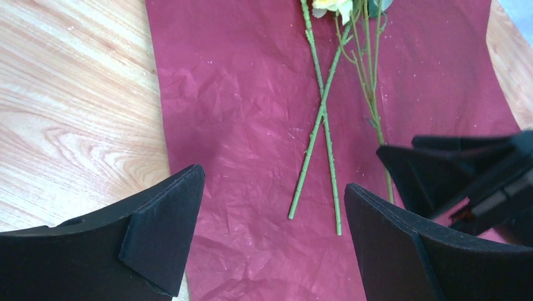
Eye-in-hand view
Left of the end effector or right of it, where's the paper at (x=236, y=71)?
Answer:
left
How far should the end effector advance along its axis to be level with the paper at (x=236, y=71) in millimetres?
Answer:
~142 mm
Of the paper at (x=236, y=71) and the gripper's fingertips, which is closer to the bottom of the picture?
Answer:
the gripper's fingertips
